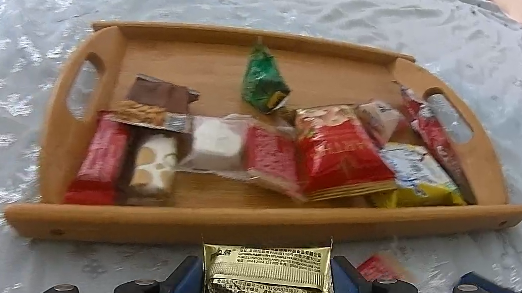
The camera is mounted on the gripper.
**Which way does the green packet @ x=264, y=78 slide in the picture if it's pulled away from the nougat bar, right or left? Format: JSON**
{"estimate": "right"}

**If the nougat bar were pushed straight toward the green packet @ x=264, y=78, which way would it move from the camera's view, right or left? Format: JSON**
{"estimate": "right"}

**If the arm was aimed at the yellow packet @ x=416, y=177 but stopped at the gold-wrapped snack, on which side of its target did it miss, right or left? Format: JSON**
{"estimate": "left"}

**If the image is revealed gradually from the bottom up, which of the nougat bar or the gold-wrapped snack appears first? Format: JSON**
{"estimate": "the gold-wrapped snack"}

**To approach the gold-wrapped snack from the side facing the yellow packet @ x=416, y=177, do I come in from the left or right, in the camera view? Format: JSON**
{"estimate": "right"}

